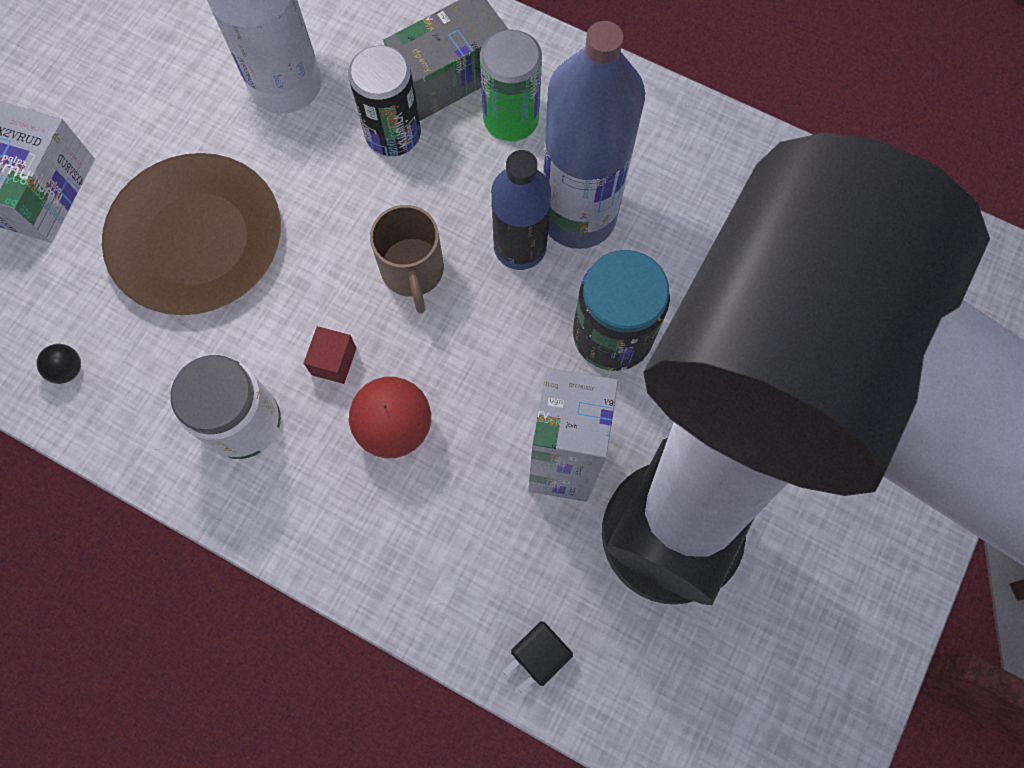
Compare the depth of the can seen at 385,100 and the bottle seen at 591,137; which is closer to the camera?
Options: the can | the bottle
the bottle
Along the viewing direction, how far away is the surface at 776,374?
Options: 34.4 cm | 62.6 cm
34.4 cm
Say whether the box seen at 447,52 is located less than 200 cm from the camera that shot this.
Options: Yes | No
Yes
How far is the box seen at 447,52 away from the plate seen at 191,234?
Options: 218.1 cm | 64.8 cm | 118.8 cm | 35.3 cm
35.3 cm
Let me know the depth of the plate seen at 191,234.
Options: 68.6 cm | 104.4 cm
104.4 cm
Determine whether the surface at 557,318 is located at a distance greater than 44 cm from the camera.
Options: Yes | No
Yes
